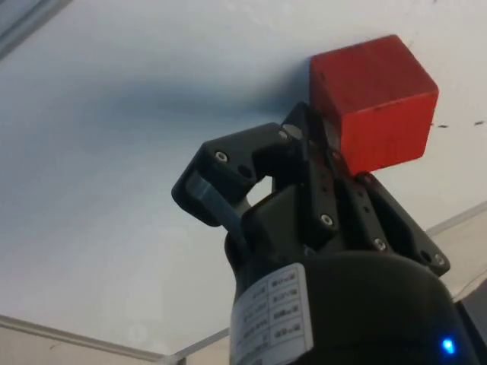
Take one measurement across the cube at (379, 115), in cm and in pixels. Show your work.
Physical size ≈ 7.0 cm
Edges: (360, 44), (393, 165)
Apparent size = √((393 - 360)² + (165 - 44)²) = 125 px
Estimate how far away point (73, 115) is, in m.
0.250
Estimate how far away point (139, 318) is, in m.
0.455
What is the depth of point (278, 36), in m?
0.244
